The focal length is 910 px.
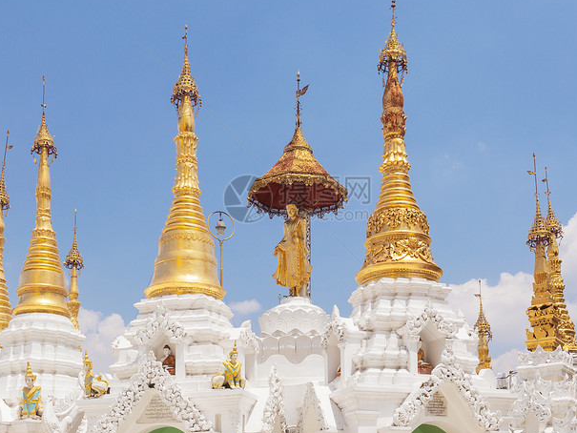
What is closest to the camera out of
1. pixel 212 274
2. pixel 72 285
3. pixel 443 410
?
pixel 443 410

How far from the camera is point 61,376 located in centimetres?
2810

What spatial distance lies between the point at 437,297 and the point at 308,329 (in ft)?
11.6

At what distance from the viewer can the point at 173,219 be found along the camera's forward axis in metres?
26.6

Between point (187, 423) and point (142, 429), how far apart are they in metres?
1.34

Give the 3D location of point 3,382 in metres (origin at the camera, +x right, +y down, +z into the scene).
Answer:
(-8.65, 5.05, 27.92)

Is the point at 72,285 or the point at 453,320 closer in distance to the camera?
the point at 453,320

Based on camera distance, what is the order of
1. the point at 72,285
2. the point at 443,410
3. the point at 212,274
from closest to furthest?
the point at 443,410
the point at 212,274
the point at 72,285

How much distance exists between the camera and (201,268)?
2573 centimetres

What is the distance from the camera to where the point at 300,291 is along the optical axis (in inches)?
1025

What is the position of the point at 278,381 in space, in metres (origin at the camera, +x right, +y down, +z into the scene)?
(-0.24, 4.13, 22.91)

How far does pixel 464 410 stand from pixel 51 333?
13.4 m

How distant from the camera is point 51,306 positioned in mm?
28961

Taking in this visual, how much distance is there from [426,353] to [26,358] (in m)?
12.4

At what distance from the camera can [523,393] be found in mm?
27189

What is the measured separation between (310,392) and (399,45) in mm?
10463

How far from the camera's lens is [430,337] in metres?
22.7

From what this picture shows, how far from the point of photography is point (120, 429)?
21.6 m

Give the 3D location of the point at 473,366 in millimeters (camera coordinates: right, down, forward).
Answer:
(4671, 3791, 23106)

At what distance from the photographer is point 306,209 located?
29.2 metres

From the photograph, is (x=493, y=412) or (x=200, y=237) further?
(x=200, y=237)

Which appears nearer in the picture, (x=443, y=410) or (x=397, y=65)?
(x=443, y=410)

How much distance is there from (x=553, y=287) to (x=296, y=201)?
1014 centimetres
